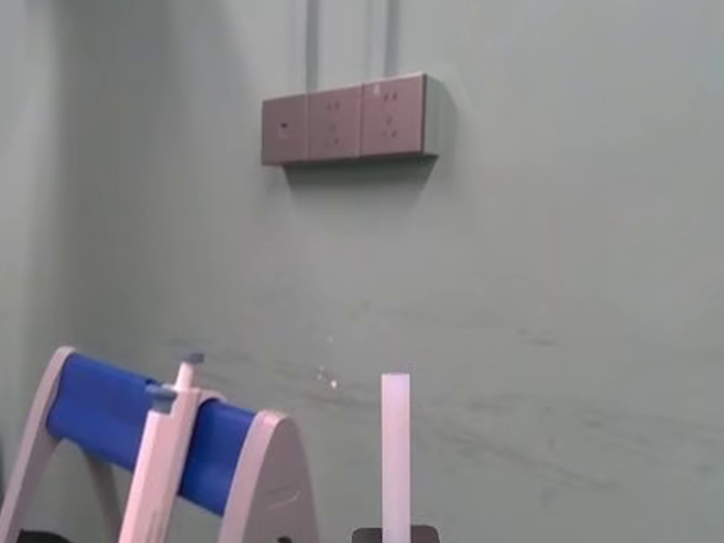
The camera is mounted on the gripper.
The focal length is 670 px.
The spot at pixel 327,198 is how far from the camera in inches?
34.3 inches
By how much does the camera's distance to the spot at pixel 202,56 exceed its distance to the spot at pixel 565,481 in inches?
13.8 inches
Give the 3D distance separating the spot at pixel 176,269 and the spot at pixel 171,87. (in inches)
11.5 inches
Would the spot at pixel 88,427 be farther from the viewpoint than the spot at pixel 176,269? Write 1 for yes and 0 for no.
0
Say the depth of the spot at pixel 171,87. (in inches)
42.3 inches
Report the depth value at the spot at pixel 14,283. (in inches)
56.8 inches
